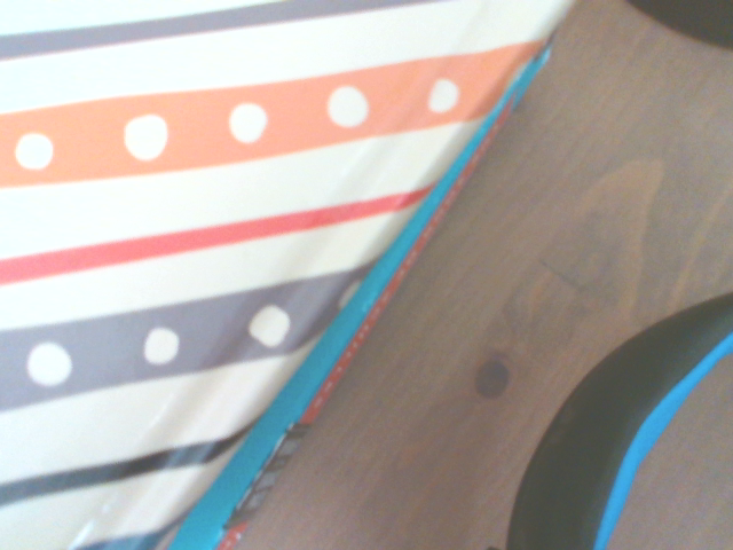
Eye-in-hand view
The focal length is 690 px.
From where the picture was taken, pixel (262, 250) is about 0.093m away.
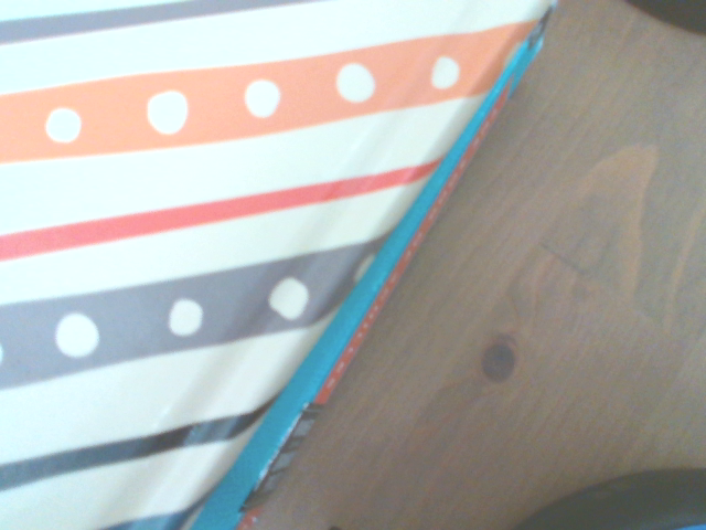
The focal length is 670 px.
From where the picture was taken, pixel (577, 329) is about 0.168m away.
